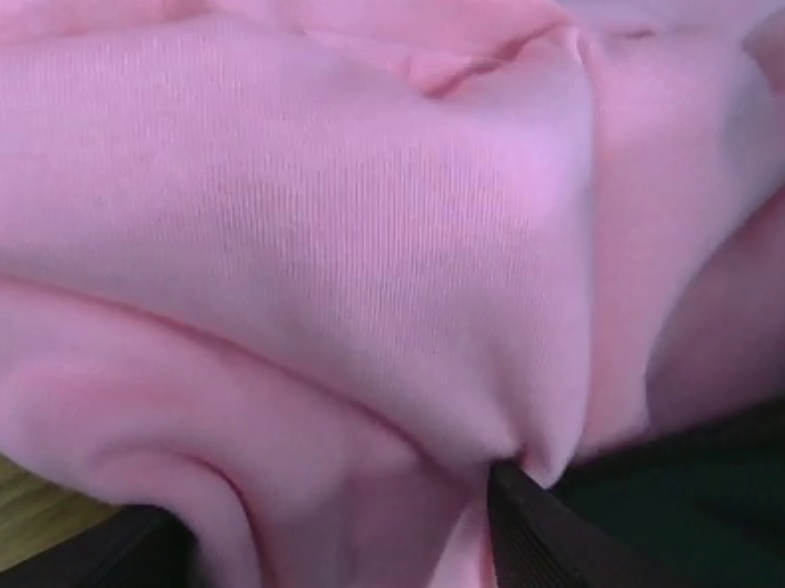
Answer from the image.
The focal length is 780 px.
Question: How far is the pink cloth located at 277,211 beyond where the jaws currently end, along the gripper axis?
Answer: Around 12 millimetres to go.

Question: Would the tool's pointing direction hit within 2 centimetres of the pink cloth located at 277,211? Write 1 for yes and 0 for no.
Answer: 0

